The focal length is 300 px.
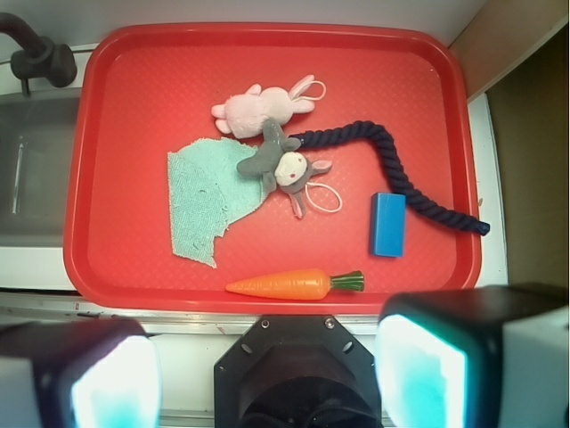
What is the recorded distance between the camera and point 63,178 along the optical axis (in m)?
0.301

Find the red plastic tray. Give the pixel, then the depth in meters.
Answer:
(267, 63), 0.314 meters

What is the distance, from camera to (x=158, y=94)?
30.8cm

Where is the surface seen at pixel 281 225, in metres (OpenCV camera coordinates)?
(0.011, 0.007, 0.294)

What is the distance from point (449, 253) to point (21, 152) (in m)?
0.473

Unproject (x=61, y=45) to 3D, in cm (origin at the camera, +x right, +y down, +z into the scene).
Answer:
(-23.1, -19.1, 29.7)

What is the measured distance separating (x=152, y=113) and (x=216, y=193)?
11.2 cm

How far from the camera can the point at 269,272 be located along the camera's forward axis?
0.950ft

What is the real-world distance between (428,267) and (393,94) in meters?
0.187

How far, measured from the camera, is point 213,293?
0.283m

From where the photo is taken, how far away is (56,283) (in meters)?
0.289

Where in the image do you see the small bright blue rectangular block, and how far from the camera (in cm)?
(389, 224), 28.1 cm

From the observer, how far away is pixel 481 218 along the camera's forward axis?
30.4 cm

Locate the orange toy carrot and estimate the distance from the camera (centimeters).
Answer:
(280, 284), 27.0 centimeters

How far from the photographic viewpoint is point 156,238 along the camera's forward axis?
0.291 metres

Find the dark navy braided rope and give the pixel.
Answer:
[391,165]

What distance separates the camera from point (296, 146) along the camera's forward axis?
0.268 metres

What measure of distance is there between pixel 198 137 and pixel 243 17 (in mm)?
139
